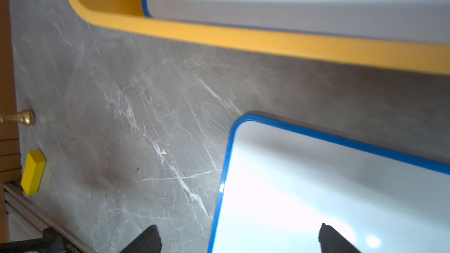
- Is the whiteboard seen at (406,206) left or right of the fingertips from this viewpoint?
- right
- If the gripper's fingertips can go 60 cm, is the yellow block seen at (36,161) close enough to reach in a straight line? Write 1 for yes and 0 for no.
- 1
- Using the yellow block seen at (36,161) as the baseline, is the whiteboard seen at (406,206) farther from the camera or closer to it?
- closer
